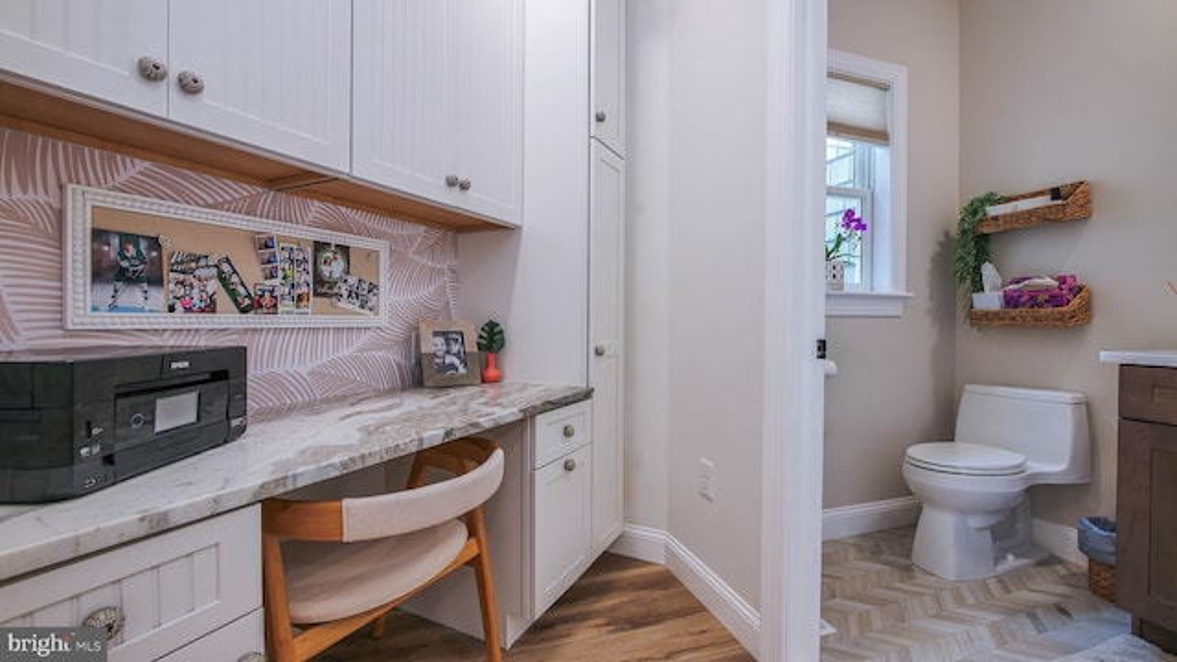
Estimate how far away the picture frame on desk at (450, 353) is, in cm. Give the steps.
Edge pixels: (448, 320), (448, 387)
Actual span ≈ 23.3 cm
Apparent span = 387 - 320 = 67 px
Focal length ≈ 480 px
Depth = focal length · actual span / apparent span = 480 · 23.3 / 67 = 166.9 cm
